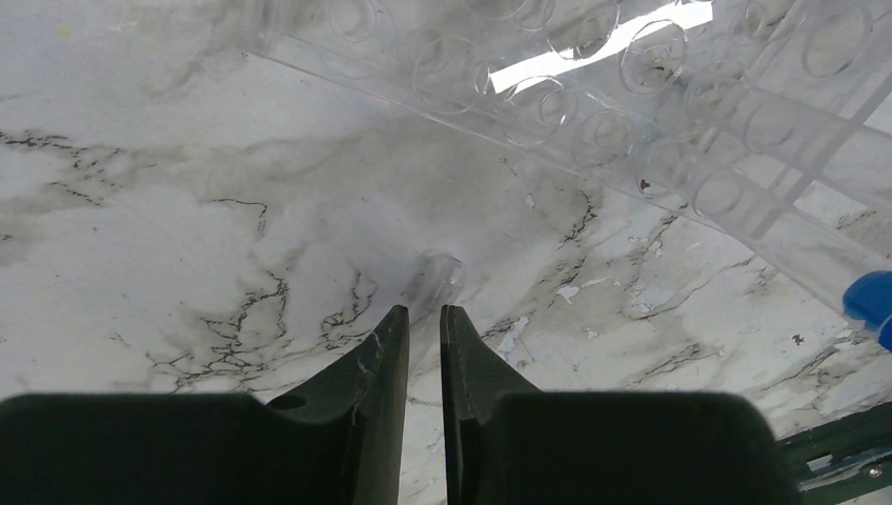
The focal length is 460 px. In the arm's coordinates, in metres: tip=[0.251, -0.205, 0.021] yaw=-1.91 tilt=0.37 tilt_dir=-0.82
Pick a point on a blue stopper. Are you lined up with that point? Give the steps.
Blue stopper: at (868, 294)
Spot straight below the gripper: (423, 297)
Gap right in the picture ≈ 0.071 m
Gap up in the picture ≈ 0.046 m
Picture right, in the arm's axes = (cos(yaw), sin(yaw)) = (cos(-1.91), sin(-1.91)) = (-0.333, -0.943)
Picture up, in the arm's axes = (-sin(yaw), cos(yaw)) = (0.943, -0.333)
Move = gap right × picture right + gap up × picture up = 0.071 × (-0.333, -0.943) + 0.046 × (0.943, -0.333) = (0.020, -0.082) m
Goal = tip + move = (0.251, -0.205) + (0.020, -0.082) = (0.271, -0.287) m
Distance to move = √(0.020² + (-0.082)²) = 0.084 m
Lined up (within 0.02 m)? 0.084 ≥ 0.02, so no
